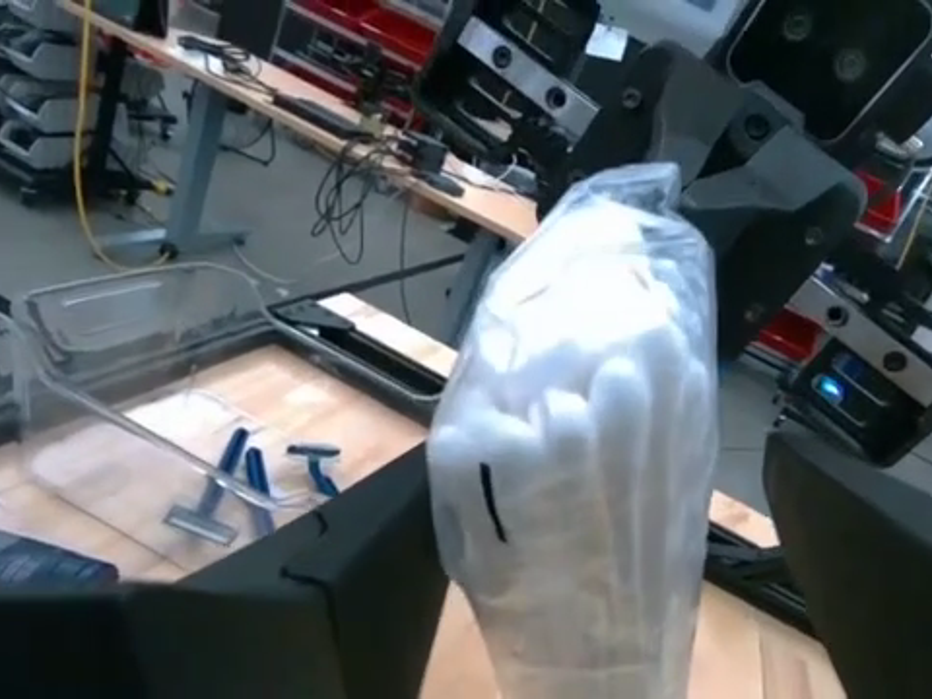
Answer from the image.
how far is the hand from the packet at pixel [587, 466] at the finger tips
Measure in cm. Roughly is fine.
Around 4 cm to the packet at pixel [587, 466].
